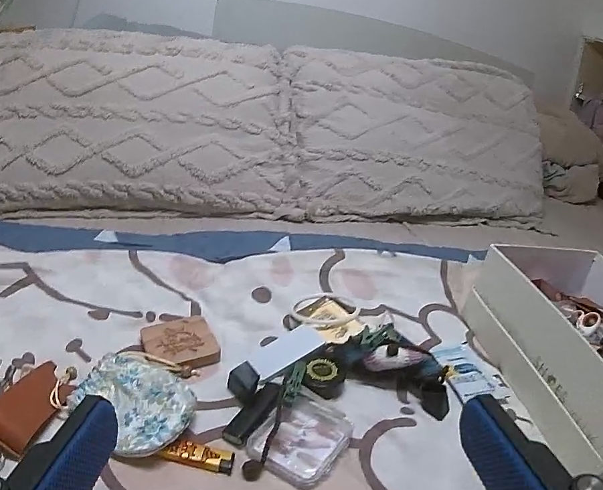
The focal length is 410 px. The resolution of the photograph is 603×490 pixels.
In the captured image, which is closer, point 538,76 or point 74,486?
point 74,486

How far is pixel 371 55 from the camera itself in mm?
853

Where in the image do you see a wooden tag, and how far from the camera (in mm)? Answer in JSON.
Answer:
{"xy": [181, 343], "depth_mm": 398}

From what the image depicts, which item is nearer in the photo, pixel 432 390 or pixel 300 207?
pixel 432 390

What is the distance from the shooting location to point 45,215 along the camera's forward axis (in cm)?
58.8

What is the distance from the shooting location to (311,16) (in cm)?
108.9

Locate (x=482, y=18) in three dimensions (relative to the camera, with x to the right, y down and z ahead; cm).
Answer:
(63.1, -80.0, 117.5)

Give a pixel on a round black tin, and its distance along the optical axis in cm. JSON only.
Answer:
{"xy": [323, 374], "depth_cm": 37.8}

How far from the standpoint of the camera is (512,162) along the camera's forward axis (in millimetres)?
892

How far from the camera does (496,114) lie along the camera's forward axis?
0.889 m

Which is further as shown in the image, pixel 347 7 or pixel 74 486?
pixel 347 7

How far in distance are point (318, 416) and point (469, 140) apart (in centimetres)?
74.8

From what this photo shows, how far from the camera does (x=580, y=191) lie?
1114 millimetres

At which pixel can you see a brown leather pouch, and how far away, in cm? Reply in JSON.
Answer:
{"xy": [17, 413], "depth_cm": 25.7}

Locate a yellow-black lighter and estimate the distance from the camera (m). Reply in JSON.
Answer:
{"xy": [199, 453], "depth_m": 0.295}

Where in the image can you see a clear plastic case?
(300,438)

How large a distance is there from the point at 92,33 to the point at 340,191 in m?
0.587

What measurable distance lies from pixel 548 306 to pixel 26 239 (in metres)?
0.665

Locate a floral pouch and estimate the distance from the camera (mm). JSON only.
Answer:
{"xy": [146, 403], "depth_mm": 314}

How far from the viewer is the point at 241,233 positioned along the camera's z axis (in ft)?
1.931

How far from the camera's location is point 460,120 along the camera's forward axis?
862 mm

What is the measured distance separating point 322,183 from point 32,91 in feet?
1.883

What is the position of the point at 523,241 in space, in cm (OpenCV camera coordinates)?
(50.0, -1.7, 83.0)
